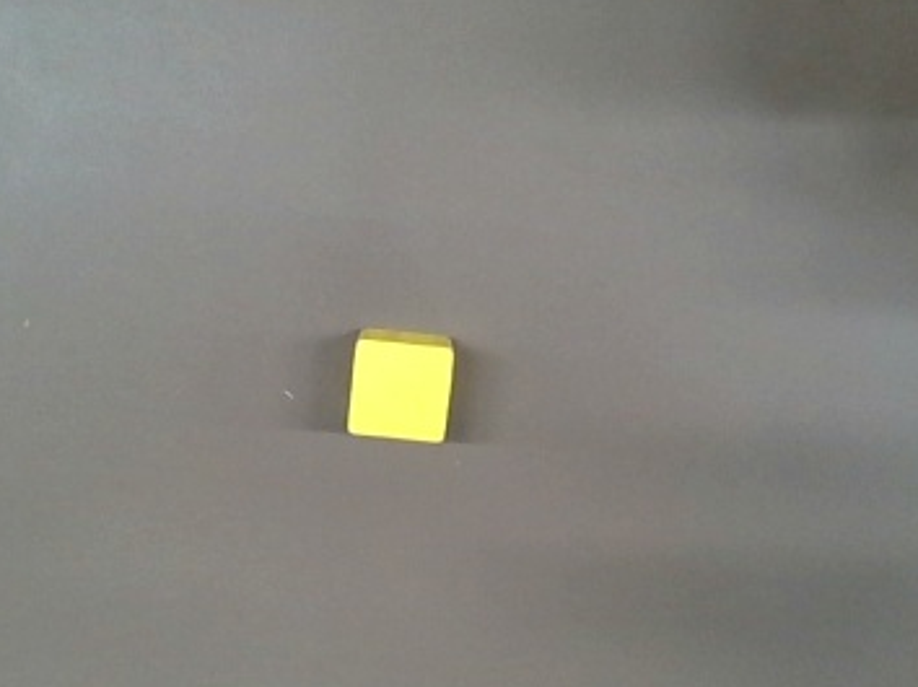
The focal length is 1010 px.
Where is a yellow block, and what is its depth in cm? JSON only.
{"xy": [400, 372], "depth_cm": 50.2}
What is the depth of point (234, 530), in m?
0.573
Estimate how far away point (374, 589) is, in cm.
57.7
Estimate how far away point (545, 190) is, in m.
0.539
